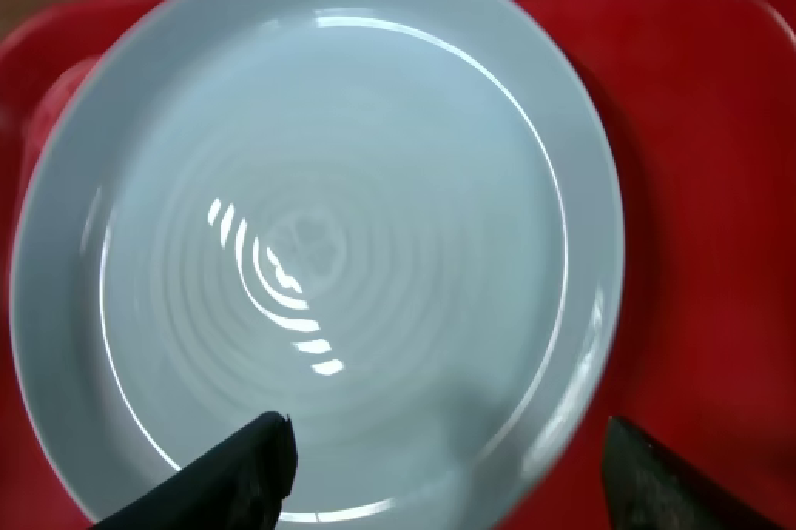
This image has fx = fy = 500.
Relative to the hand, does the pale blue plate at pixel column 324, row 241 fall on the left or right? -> Left.
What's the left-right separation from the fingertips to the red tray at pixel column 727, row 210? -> Right by 7.8 centimetres.
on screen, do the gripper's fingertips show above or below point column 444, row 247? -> Below.
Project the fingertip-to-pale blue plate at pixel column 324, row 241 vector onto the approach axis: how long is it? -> 7.5 centimetres.
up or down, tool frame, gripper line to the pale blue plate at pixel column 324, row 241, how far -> Up by 0.8 centimetres.
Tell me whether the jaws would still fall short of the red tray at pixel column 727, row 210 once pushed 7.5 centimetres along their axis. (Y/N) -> N.
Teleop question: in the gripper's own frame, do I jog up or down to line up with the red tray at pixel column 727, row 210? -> Up.
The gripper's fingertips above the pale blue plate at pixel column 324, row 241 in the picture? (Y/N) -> N.
